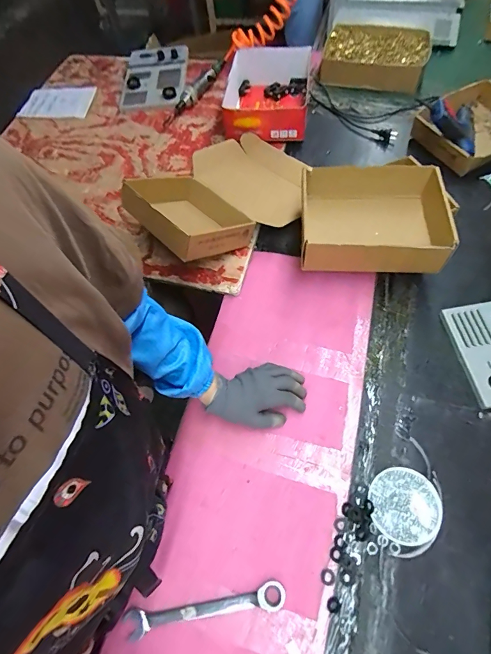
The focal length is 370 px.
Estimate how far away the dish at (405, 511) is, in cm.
52.2
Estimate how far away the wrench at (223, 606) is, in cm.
48.3
